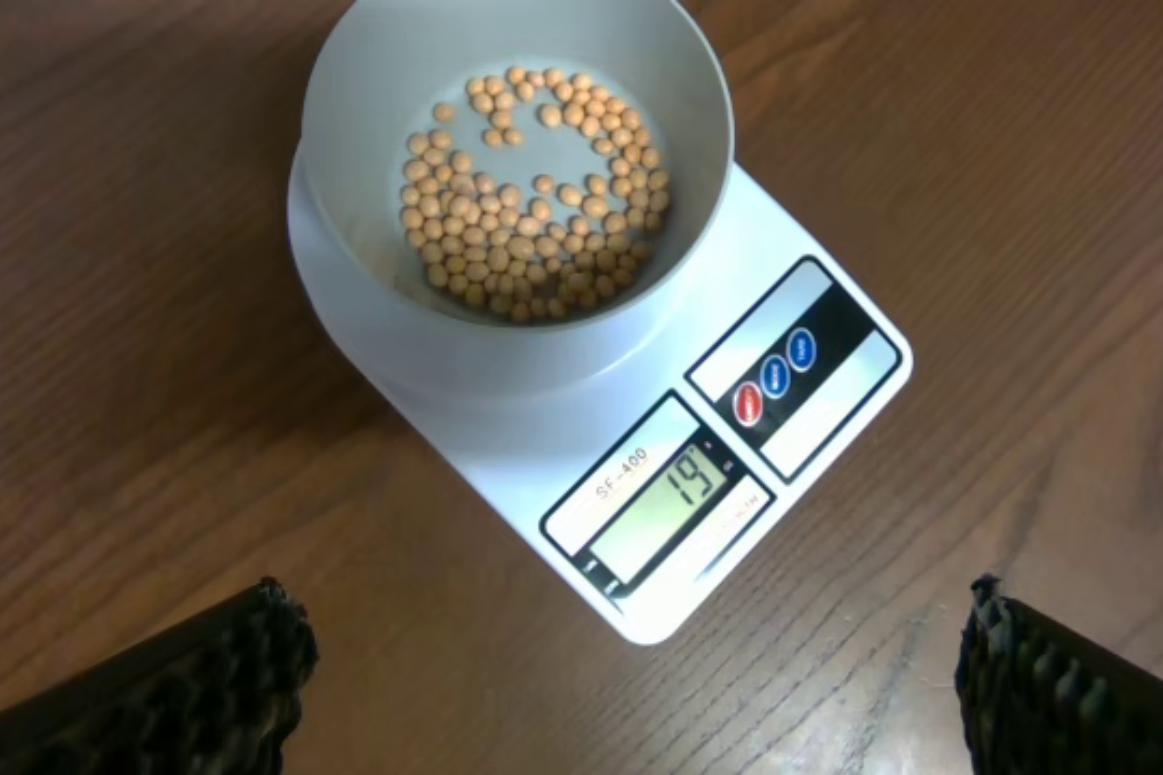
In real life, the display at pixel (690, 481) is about 5.1 centimeters long.
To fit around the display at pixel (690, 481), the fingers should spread 1.8 centimeters.
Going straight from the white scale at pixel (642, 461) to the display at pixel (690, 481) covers 1.8 centimeters.
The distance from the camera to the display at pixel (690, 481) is 24.9 centimeters.
